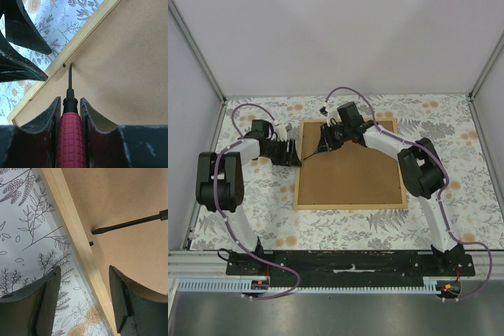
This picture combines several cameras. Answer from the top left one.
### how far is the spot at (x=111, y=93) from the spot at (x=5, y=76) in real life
Approximately 15.2 centimetres.

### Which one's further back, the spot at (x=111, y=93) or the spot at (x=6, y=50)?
The spot at (x=111, y=93).

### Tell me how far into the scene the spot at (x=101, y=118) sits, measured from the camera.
Approximately 8.8 centimetres.

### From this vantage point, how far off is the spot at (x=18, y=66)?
Approximately 17.8 centimetres.

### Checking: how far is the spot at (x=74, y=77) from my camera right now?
Approximately 21.5 centimetres.

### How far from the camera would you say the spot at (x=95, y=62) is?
Approximately 19.6 centimetres.

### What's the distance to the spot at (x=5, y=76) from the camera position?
Approximately 19.0 centimetres.

